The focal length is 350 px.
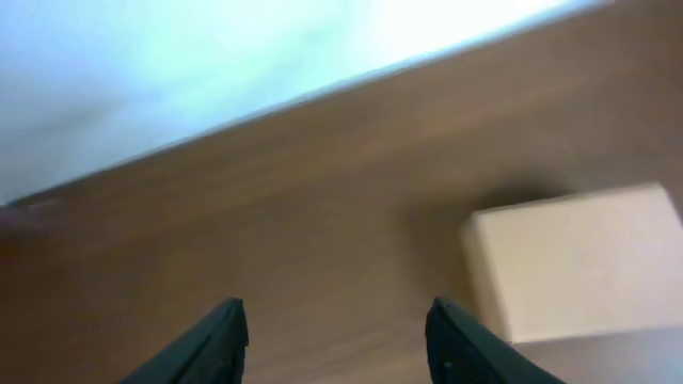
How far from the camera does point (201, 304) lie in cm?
51.2

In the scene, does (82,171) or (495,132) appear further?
(82,171)

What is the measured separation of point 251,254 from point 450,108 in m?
0.392

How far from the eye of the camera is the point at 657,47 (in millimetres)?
542

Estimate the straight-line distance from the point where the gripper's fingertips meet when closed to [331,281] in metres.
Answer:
0.411

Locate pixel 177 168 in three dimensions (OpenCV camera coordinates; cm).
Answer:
(-28.8, -4.3, 60.3)

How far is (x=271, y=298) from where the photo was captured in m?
0.500

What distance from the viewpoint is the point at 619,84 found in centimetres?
53.1

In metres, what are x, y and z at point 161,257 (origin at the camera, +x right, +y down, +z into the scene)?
(-0.288, 0.103, 0.549)

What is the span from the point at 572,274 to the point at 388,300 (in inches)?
8.67

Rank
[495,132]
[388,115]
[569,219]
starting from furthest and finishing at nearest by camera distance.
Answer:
[388,115] > [495,132] > [569,219]

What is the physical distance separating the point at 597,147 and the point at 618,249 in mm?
208

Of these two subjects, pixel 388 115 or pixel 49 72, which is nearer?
pixel 49 72

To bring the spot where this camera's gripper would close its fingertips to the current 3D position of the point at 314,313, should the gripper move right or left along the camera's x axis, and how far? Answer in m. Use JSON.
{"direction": "left", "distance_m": 0.039}

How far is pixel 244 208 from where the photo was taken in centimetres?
55.6

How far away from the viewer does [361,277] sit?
0.490 metres

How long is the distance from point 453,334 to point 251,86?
1.762 feet

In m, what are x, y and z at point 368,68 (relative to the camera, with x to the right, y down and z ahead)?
(0.044, -0.210, 0.585)

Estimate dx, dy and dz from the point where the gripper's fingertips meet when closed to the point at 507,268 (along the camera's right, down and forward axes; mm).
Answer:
(178, 47, 274)

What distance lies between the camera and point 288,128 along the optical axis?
0.595 metres

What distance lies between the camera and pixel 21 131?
1.613ft

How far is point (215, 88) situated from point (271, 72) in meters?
0.089

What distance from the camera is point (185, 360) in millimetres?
61

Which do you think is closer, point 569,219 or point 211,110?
point 569,219

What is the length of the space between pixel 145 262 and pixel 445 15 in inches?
23.87

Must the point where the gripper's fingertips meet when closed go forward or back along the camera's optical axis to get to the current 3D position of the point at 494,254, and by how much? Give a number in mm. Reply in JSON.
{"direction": "forward", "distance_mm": 281}

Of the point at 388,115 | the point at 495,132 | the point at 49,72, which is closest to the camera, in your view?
the point at 49,72
